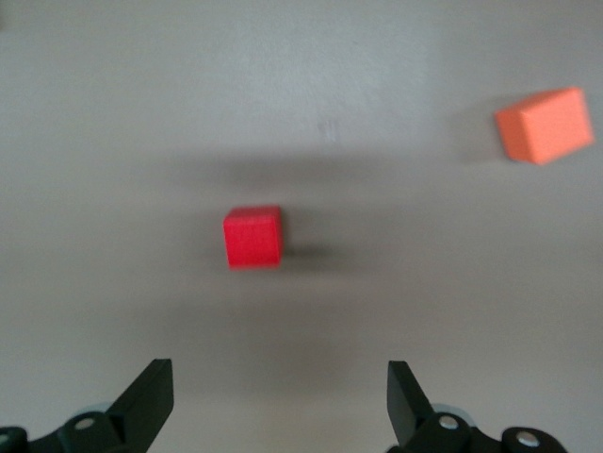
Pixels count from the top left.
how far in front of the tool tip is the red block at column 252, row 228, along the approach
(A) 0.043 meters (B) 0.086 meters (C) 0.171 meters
(C)

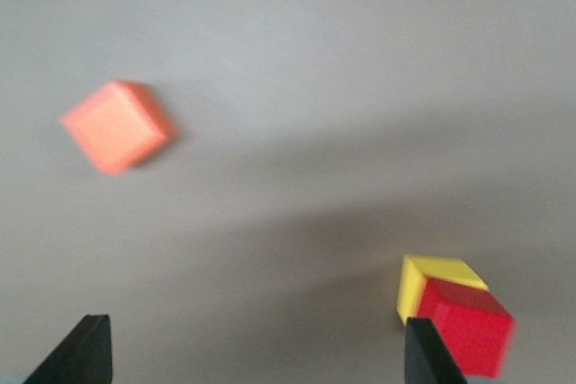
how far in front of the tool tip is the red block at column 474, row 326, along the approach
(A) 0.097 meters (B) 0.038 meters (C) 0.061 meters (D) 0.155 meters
(D)

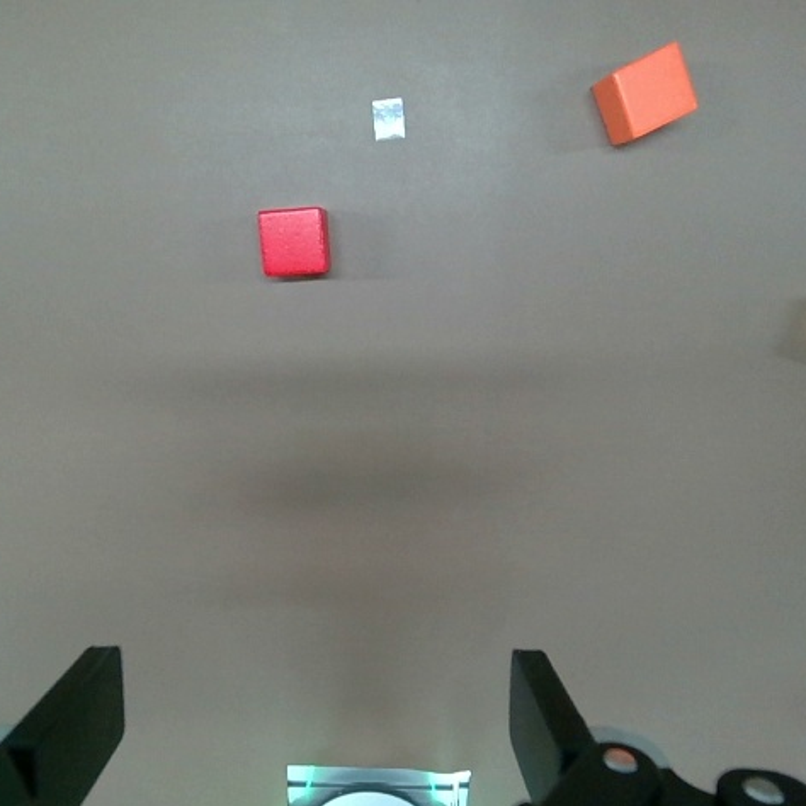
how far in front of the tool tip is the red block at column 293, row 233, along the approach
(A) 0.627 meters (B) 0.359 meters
(B)

